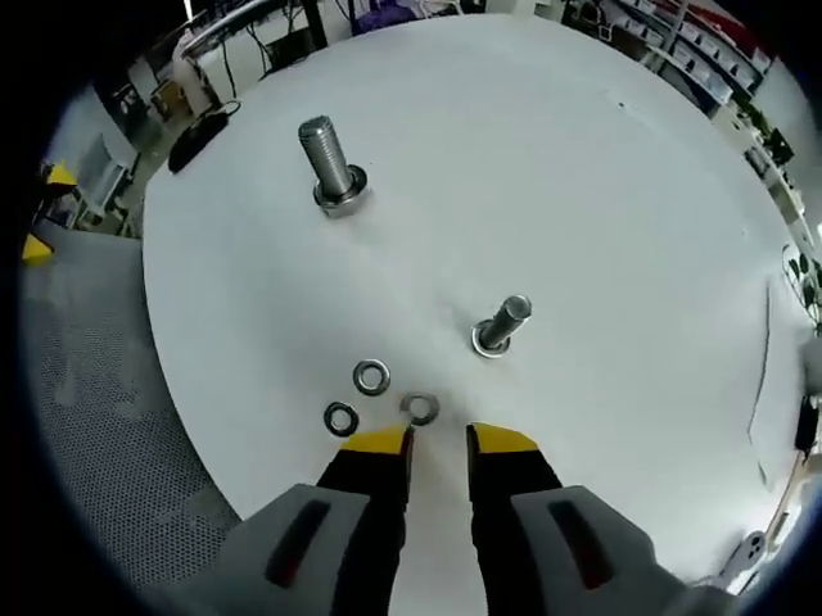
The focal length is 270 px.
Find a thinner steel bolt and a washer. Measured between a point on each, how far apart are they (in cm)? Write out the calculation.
Thinner steel bolt: pixel (489, 349), depth ≈ 13.4 cm
Washer: pixel (369, 365), depth ≈ 13.6 cm
Difference in the image plane ≈ 6.2 cm
Depth difference = 13.6 − 13.4 = 0.2 cm
Total distance = √(difference in the image plane² + depth difference²) = √(6.2² + 0.2²) = 6.2 cm
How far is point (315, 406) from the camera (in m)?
0.13
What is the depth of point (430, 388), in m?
0.13
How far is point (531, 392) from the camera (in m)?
0.13
